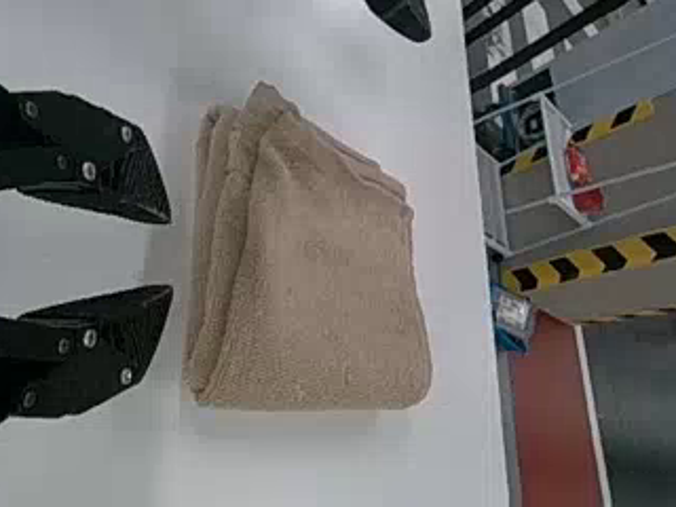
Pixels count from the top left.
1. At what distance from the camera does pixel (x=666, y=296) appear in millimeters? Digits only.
2211
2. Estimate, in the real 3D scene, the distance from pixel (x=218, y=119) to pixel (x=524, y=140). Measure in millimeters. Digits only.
2460
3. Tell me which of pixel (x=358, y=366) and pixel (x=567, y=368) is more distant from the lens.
pixel (x=567, y=368)
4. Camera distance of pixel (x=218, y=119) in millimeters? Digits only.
311
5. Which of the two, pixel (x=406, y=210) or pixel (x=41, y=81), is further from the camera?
pixel (x=406, y=210)
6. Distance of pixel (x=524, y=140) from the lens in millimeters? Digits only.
2462
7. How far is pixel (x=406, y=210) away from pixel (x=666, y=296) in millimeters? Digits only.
2381
